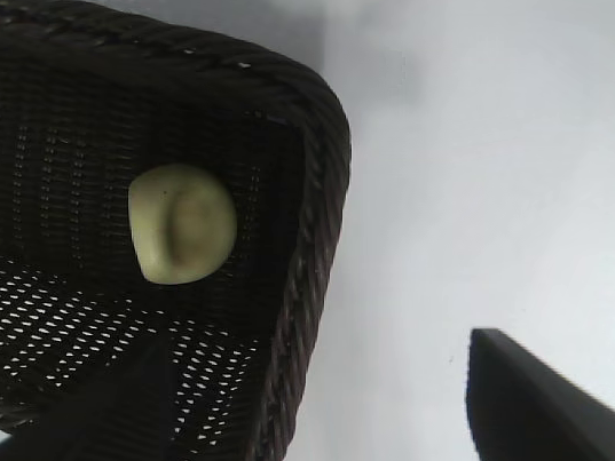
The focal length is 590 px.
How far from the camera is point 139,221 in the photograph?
0.291 meters

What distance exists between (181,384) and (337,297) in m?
0.091

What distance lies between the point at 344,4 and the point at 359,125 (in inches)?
2.26

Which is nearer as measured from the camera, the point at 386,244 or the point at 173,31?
the point at 173,31

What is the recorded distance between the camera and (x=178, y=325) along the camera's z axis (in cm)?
33.4

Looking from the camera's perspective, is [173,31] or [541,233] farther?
[541,233]

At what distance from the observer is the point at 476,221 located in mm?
288

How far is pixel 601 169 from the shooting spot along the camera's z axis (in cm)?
27.1

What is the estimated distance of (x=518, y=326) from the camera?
29.2cm

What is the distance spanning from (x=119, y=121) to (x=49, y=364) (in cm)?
13.3

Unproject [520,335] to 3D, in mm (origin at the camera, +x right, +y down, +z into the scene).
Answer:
(105, 52, 293)

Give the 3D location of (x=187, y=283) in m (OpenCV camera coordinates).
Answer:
(-0.067, 0.030, 0.334)

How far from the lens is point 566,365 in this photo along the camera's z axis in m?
0.290

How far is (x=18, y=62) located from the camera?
12.82 inches

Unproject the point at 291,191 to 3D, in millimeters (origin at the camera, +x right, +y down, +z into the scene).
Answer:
(-8, -20, 308)

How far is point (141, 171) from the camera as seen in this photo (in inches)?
12.86

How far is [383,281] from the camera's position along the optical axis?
0.998 ft

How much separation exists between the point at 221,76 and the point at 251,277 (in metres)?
0.139

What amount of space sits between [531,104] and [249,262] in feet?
0.532

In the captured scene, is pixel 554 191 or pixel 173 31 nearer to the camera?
pixel 173 31

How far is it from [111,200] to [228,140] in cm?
7.9
